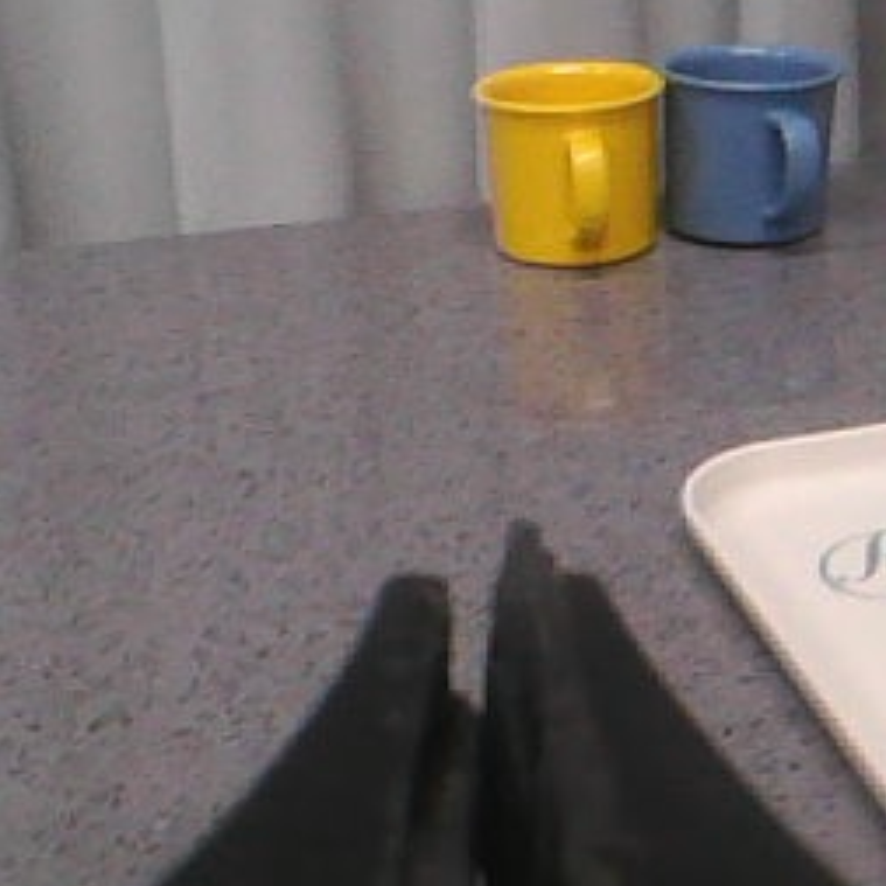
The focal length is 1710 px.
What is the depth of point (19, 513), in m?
0.509
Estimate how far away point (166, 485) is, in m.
0.521
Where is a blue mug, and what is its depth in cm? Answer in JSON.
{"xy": [751, 103], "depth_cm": 67.1}
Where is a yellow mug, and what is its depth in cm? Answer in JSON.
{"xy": [572, 120], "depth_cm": 65.6}
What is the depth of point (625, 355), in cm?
59.6
